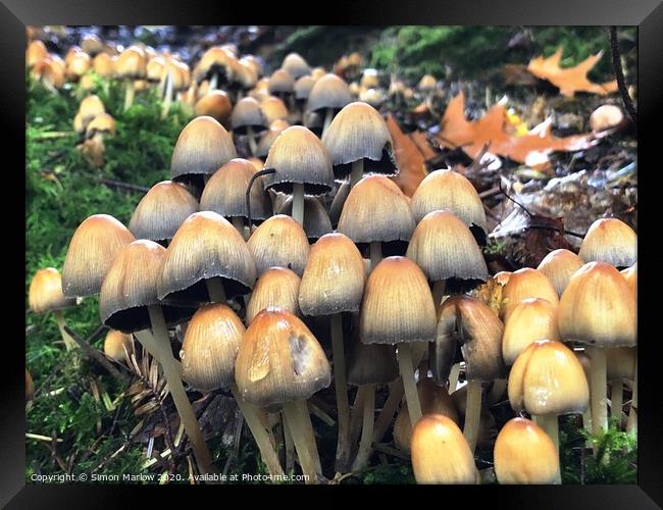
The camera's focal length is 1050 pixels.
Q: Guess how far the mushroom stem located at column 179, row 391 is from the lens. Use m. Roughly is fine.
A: about 0.34 m
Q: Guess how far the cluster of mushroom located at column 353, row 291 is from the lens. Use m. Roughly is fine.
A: about 0.31 m
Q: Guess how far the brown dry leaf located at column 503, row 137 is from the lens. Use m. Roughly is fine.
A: about 0.52 m
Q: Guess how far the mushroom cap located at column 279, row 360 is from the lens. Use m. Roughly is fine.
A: about 0.30 m
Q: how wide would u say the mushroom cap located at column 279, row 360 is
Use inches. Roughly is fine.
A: about 1 in
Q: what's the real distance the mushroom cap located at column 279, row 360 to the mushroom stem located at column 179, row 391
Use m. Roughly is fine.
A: about 0.06 m
